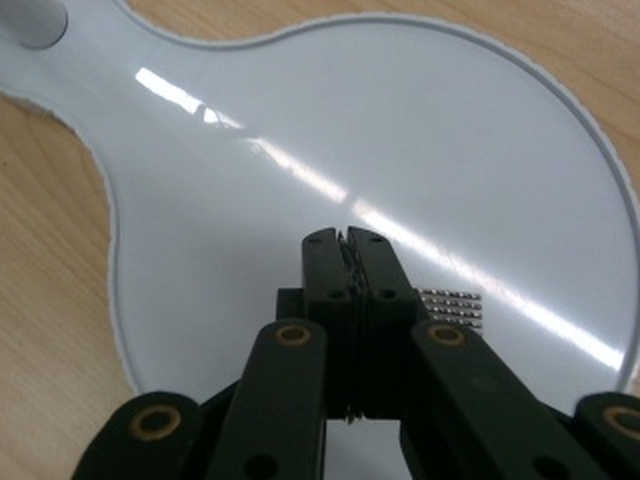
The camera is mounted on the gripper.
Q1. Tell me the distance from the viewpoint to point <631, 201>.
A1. 138 millimeters.

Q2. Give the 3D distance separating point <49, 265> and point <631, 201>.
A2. 199 millimeters.

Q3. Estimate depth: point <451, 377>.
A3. 62 millimeters.

